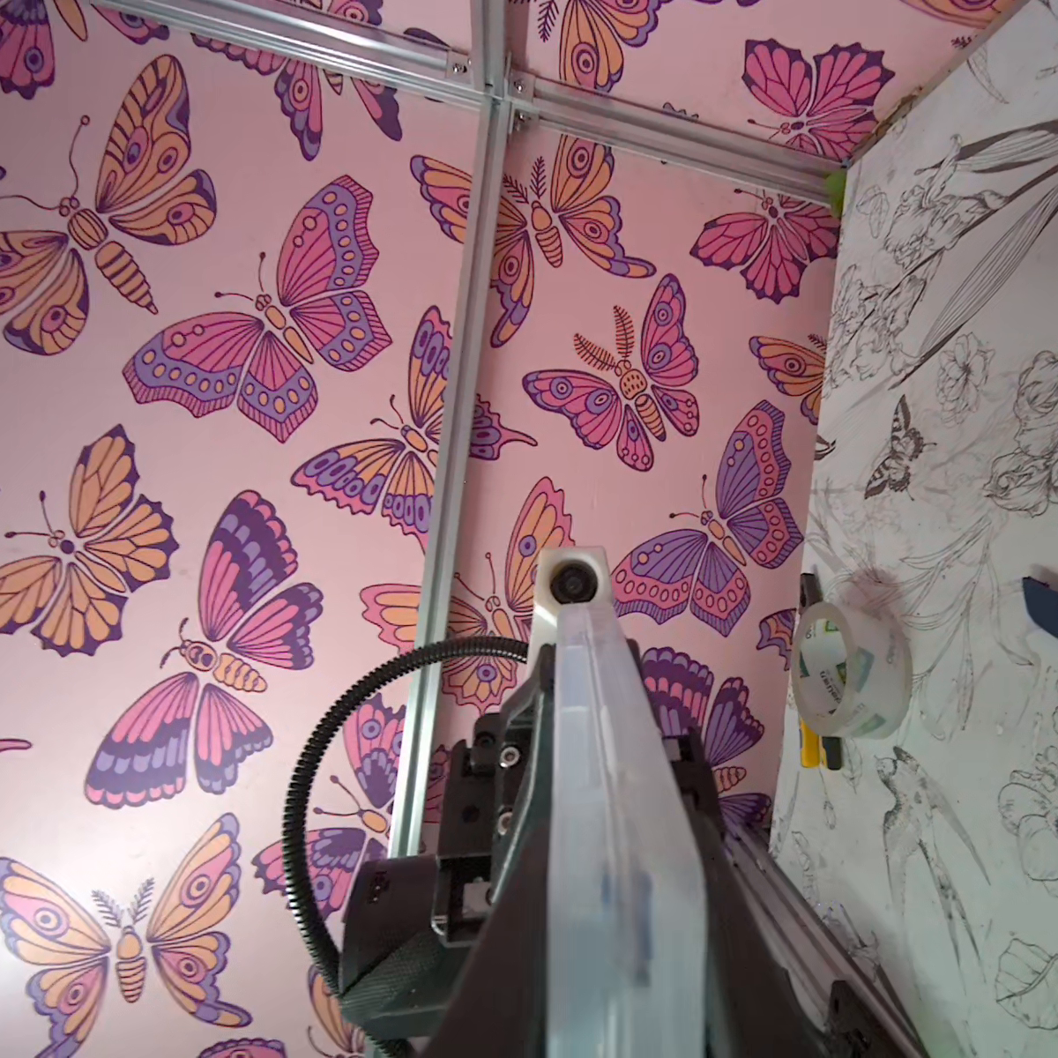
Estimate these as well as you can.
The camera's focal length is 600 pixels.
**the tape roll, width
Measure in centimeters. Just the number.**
10.3

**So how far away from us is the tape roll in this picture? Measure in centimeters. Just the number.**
46.7

